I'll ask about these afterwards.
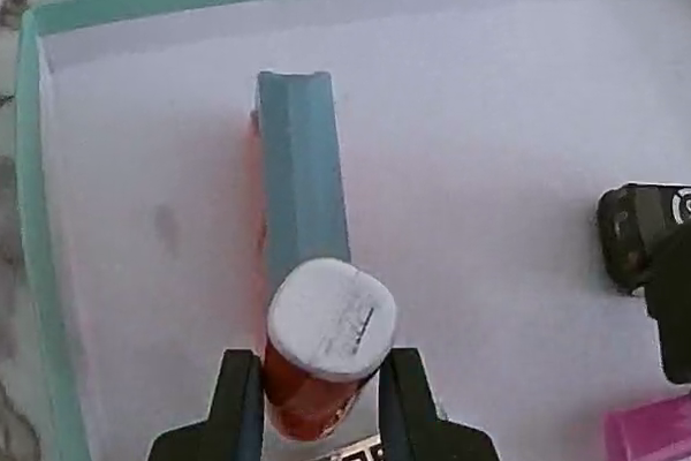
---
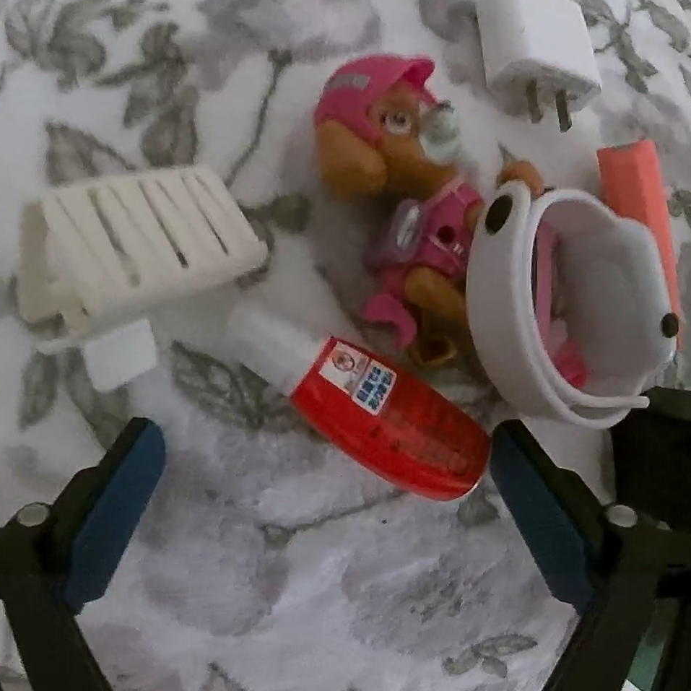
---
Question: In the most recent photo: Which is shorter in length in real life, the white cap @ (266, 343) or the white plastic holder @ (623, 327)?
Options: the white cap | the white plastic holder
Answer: the white cap

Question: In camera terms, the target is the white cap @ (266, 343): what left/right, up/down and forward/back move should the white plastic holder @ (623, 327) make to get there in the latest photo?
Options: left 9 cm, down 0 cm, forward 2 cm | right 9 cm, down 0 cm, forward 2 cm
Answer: left 9 cm, down 0 cm, forward 2 cm

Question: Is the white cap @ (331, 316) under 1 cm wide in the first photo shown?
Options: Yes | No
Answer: No

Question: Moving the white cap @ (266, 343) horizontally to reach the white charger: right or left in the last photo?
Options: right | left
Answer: right

